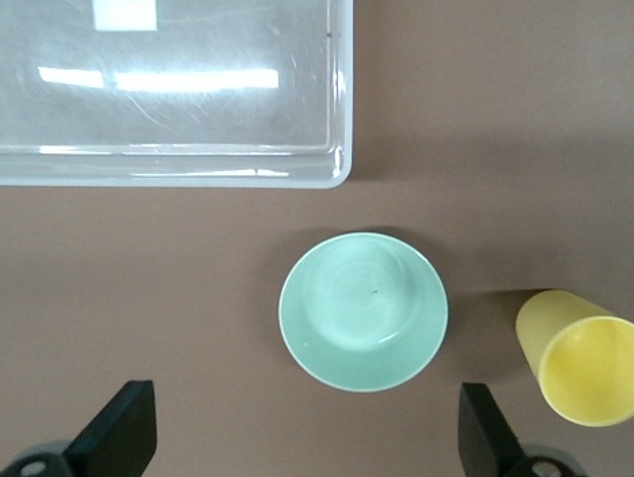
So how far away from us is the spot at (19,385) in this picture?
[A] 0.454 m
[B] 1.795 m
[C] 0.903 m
A
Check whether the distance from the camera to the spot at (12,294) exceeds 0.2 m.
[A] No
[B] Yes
B
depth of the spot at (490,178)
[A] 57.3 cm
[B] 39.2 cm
B
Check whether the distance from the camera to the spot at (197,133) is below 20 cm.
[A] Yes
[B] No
B
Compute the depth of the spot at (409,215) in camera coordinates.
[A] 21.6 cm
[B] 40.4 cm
B
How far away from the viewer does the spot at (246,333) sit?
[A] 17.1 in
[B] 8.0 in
A
